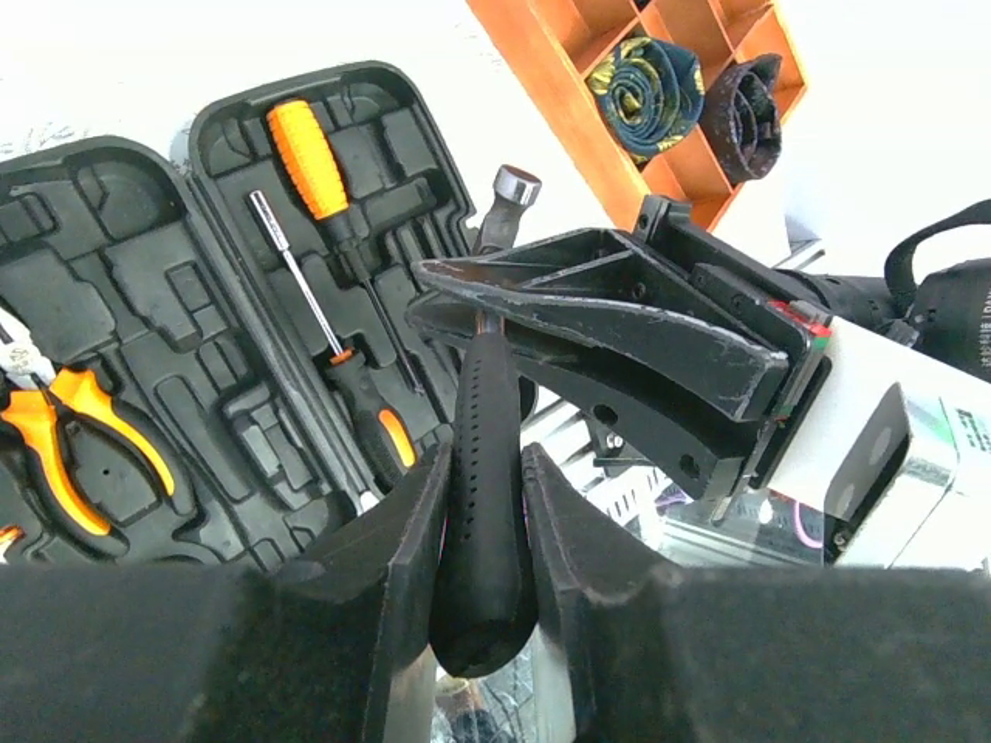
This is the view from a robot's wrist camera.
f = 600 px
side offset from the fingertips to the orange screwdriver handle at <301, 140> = left by 0.104 meters
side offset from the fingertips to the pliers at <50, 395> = left by 0.205 meters
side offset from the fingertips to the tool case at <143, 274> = left by 0.170 meters
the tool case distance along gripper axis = 0.146 meters
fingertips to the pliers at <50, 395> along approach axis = 0.091 meters
